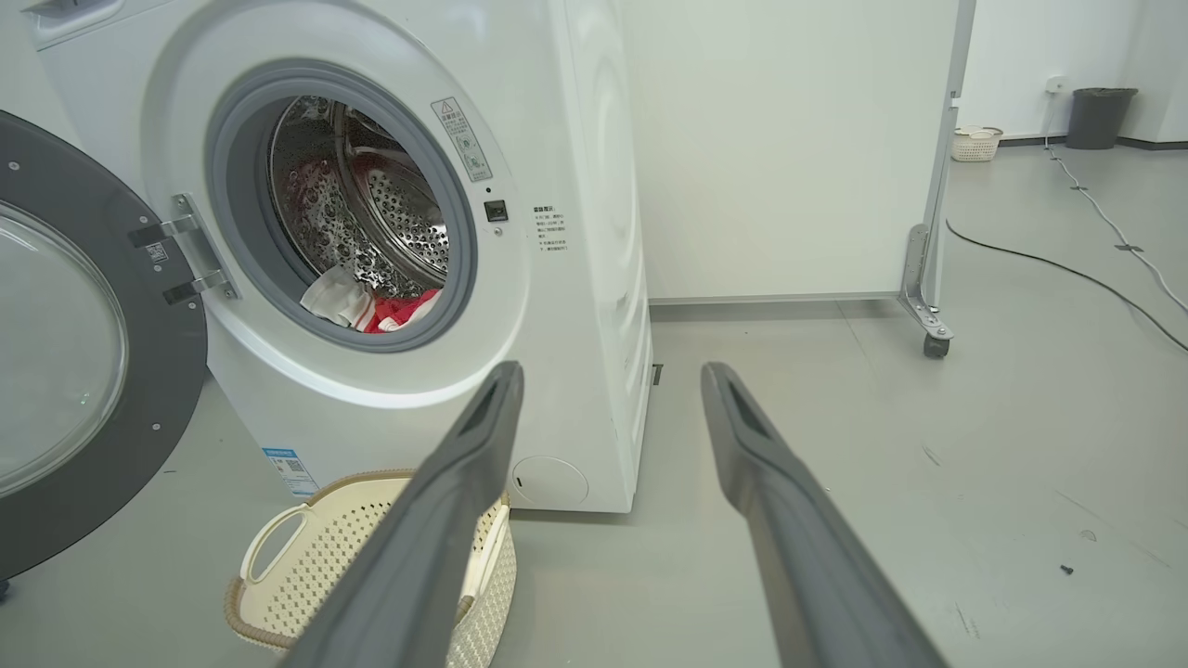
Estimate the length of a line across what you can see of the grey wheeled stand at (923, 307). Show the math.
Actual span ≈ 24.1 cm
Endpoints: (908, 242), (935, 358)
Span in pixels = √((935 − 908)² + (358 − 242)²) = 119 px
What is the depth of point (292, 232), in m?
0.59
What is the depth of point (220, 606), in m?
0.59
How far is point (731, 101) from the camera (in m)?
0.84
